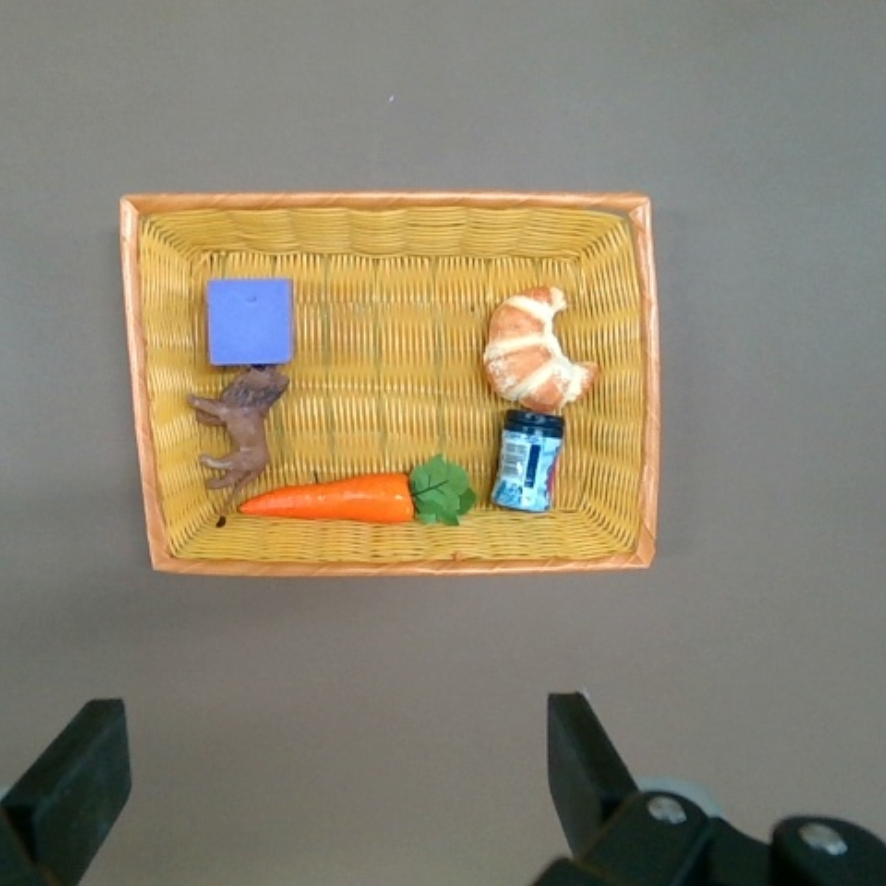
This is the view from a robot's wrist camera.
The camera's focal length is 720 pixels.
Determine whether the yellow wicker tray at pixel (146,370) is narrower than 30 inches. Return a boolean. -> true
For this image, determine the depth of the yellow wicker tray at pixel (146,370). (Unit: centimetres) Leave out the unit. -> 53.2
